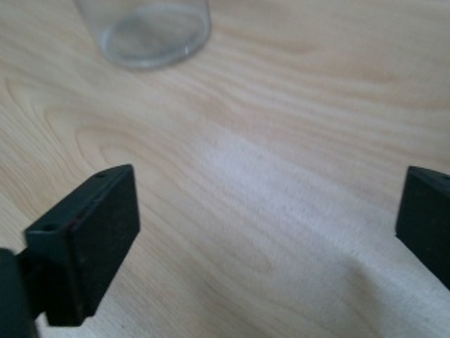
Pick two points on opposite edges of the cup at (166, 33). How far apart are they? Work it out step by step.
Actual span ~ 6.9 cm
Opposite edges: (92, 33), (208, 33)
Span in the image = 208 - 92 = 116 px
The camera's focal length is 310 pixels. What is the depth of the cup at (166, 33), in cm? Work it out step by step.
Distance = focal length * actual span / span in the image = 310 * 6.9 / 116 = 18.4 cm
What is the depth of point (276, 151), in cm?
14.8
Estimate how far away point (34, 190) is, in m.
0.145
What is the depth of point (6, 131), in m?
0.168
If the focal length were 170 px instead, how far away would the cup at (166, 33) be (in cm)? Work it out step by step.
Distance = focal length * actual span / span in the image = 170 * 6.9 / 116 = 10.1 cm
